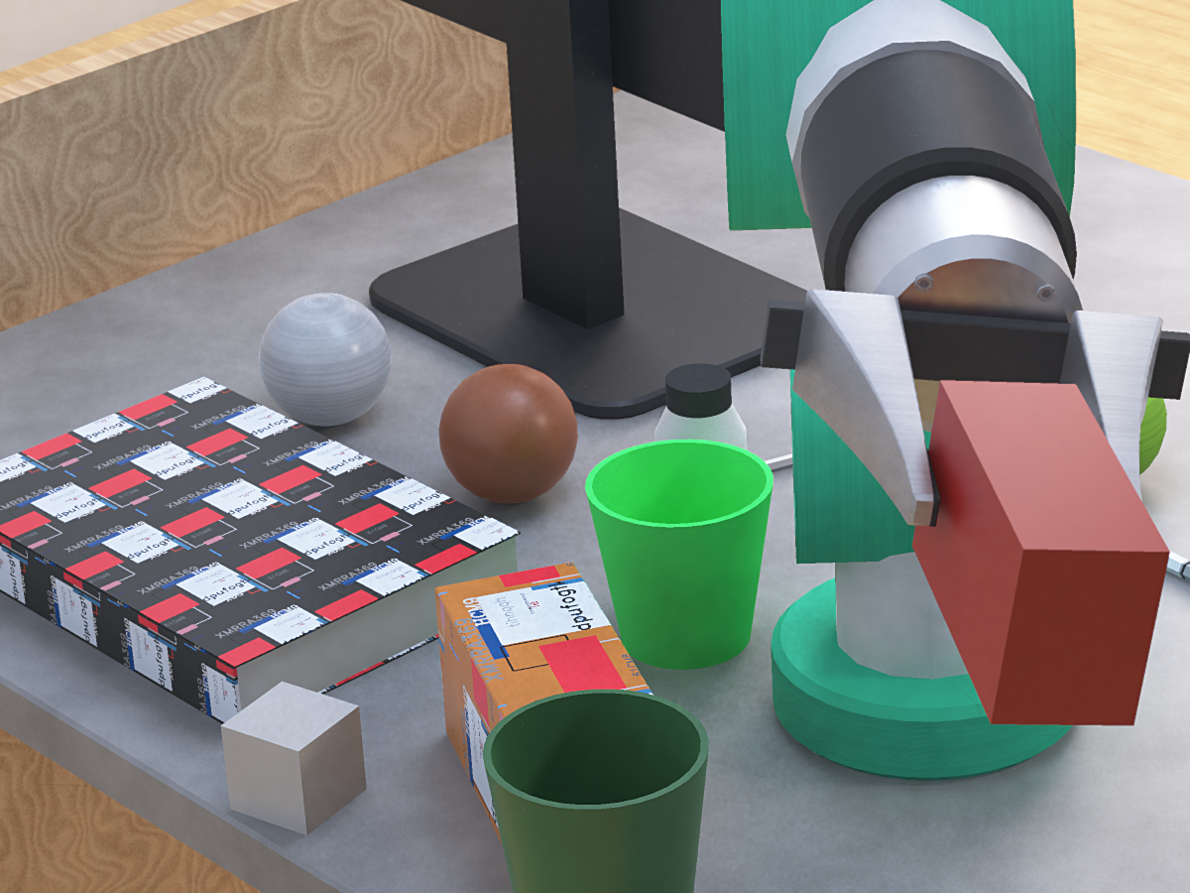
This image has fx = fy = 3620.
> How far off is the surface at (x=332, y=150) from whoever took this picture? Answer in meters. Digits only.
2.12
> Check which of the surface at (x=697, y=823) and the ball located at (x=324, y=359) is farther from the camera.
ball located at (x=324, y=359)
> Given the monitor located at (x=569, y=215) and the cup located at (x=681, y=568), return the one closer to the camera.
cup
> What's the camera depth reading for the cube located at (x=294, y=757)? Answer in meters. Digits only.
1.48
> What's the distance to the surface at (x=1078, y=51) from the camera position? Answer in meters. Digits only.
4.53
> How far away does the surface at (x=459, y=327) sit from the point where this was shot? Answer in meters. Digits only.
1.90
> Between the surface at (x=486, y=285) and the surface at (x=834, y=714), which is nearer the lens?
surface at (x=834, y=714)
> Please report the distance between the lens and the surface at (x=701, y=656). Answer in meters. Digits only.
1.59
